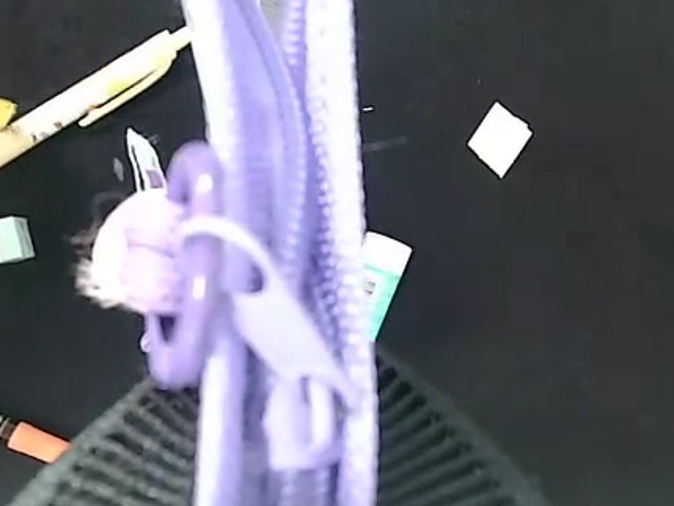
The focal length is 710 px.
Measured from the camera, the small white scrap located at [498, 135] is 31 centimetres away.
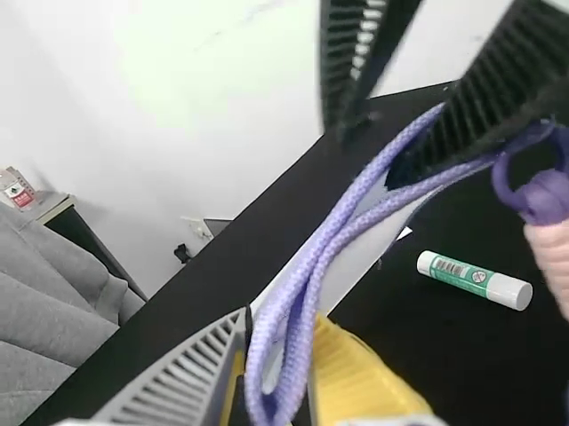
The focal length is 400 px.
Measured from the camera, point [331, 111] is 15 centimetres away.
